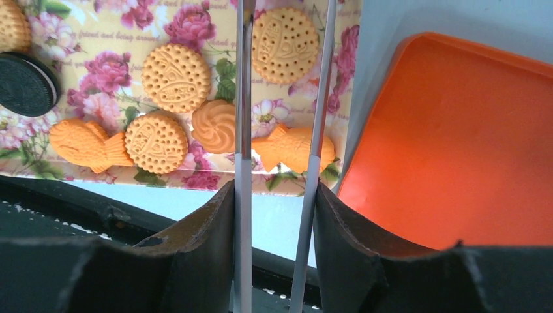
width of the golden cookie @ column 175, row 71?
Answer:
~4.7 cm.
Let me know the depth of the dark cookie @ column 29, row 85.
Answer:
~20.0 cm.
